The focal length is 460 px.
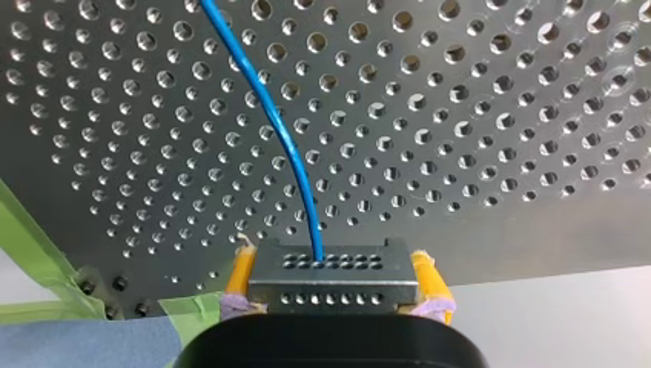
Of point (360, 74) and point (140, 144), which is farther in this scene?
point (140, 144)

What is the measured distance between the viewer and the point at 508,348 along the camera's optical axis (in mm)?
358

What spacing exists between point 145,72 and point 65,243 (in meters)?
0.155

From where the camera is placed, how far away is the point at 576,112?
22.4 centimetres

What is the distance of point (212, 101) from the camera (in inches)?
9.46

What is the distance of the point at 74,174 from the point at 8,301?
0.180 m

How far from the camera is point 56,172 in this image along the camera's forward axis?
281mm

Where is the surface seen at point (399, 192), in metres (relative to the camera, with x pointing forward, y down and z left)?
(0.264, -0.003, -0.042)

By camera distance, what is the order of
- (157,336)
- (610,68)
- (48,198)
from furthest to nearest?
1. (157,336)
2. (48,198)
3. (610,68)

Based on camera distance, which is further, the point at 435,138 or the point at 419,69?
the point at 435,138

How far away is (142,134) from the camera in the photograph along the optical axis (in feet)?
0.843

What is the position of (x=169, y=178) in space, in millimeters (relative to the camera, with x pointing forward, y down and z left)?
(275, -11, 94)

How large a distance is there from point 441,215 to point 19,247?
0.954 ft

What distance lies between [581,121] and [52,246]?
33.7 centimetres

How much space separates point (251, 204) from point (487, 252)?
0.488ft

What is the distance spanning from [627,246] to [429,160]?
133mm

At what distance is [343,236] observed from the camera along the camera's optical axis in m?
0.290

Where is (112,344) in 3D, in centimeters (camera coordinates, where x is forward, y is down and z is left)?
(49.9, 15.8, 23.1)

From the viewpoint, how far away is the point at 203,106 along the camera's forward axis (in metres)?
0.242

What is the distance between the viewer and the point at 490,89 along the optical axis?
22.1 centimetres

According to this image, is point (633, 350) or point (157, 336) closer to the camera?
point (633, 350)

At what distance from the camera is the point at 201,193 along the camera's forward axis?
279 mm

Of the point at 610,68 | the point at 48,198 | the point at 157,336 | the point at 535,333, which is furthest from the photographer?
the point at 157,336
